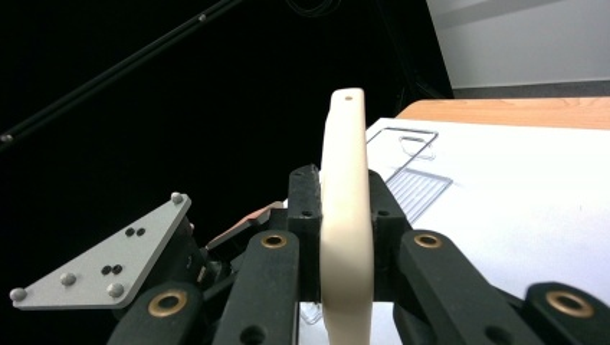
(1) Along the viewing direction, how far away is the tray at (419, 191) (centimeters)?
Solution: 40.9 cm.
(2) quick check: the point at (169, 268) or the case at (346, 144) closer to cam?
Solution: The case at (346, 144).
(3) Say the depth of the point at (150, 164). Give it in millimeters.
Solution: 1067 mm.
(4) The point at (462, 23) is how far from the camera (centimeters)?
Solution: 146.2 cm.
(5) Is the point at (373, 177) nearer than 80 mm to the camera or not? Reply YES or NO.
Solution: NO.
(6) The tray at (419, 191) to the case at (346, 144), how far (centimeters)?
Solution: 33.7 cm.
